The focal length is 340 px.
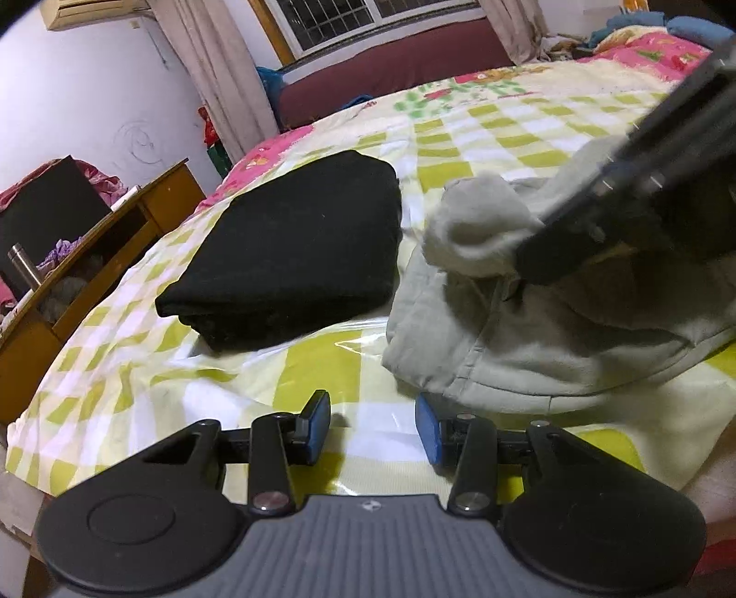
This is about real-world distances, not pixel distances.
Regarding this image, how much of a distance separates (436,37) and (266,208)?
2129 mm

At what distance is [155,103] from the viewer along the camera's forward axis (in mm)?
1599

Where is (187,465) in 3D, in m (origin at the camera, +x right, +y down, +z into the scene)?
(-0.042, 0.033, 0.065)

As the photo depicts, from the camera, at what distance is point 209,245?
322 millimetres

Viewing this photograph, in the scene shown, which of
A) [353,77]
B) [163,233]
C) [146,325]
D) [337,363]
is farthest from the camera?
[353,77]

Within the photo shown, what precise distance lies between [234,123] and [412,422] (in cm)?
248.2

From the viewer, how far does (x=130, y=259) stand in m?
1.025

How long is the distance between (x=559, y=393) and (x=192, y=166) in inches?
98.50

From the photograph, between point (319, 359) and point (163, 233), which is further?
point (163, 233)

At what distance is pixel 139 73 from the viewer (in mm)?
1426

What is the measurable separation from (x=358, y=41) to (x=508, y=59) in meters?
0.989

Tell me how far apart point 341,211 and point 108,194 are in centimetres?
166.8

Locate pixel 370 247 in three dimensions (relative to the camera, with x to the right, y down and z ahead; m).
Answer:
(-0.001, -0.051, 0.244)

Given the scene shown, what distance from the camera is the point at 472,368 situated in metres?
0.135

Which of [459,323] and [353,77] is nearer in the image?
[459,323]

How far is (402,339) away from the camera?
15.7 centimetres

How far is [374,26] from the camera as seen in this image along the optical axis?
5.599ft

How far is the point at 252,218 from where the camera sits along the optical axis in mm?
327

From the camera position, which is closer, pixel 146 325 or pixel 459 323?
pixel 459 323

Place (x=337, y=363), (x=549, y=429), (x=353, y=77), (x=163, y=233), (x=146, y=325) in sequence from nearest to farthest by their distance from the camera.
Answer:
(x=549, y=429)
(x=337, y=363)
(x=146, y=325)
(x=163, y=233)
(x=353, y=77)

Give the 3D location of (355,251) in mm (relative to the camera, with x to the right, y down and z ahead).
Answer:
(-11, -47, 237)

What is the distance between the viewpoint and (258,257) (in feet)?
0.856

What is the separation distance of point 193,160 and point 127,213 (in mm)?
1114
